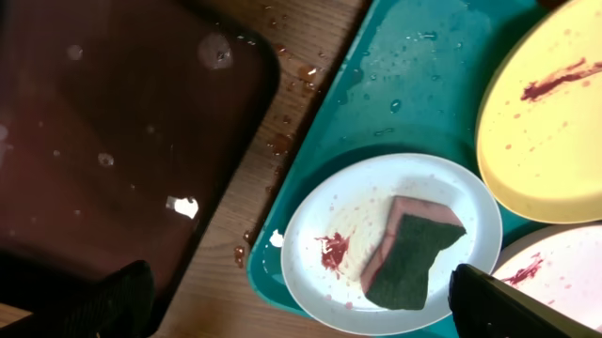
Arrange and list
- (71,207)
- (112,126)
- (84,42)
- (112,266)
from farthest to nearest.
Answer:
(112,266)
(71,207)
(112,126)
(84,42)

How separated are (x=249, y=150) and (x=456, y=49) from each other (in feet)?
0.56

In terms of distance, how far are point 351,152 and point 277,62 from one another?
88 millimetres

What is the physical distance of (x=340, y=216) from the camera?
0.864 ft

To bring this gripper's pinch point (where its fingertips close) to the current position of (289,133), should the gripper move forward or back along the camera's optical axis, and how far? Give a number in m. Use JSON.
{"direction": "forward", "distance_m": 0.144}

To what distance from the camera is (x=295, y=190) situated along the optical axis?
25.2 cm

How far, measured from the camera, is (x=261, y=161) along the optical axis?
0.25 m

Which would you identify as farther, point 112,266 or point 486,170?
point 112,266

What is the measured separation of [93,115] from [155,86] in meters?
0.05

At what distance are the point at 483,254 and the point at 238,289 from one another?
0.23 metres

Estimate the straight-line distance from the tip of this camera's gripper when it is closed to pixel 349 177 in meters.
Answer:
0.16

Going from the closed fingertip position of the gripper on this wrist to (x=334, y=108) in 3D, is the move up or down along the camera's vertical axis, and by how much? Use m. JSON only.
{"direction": "up", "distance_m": 0.080}

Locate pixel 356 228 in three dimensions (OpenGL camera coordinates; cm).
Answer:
(4.8, -5.2, -26.9)

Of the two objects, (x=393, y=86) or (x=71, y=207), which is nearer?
(x=393, y=86)

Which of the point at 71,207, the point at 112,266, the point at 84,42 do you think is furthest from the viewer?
the point at 112,266

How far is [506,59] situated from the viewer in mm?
207

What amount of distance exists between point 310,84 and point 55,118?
0.629 feet

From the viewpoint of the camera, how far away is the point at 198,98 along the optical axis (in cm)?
22.3

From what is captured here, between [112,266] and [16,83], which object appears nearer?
[16,83]

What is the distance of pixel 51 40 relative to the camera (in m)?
0.20

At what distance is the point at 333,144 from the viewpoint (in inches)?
9.46

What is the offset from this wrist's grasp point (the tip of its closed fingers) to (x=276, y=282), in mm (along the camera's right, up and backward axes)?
(-24, -73, -196)

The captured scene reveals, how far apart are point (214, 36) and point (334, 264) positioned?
214 millimetres

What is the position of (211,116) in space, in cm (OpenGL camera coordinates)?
(-6.8, 4.0, -22.9)

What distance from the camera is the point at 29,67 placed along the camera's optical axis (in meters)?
0.21

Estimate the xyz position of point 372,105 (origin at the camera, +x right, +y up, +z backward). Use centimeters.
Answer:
(5.3, 4.9, -23.0)

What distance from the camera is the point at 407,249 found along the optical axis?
9.63 inches
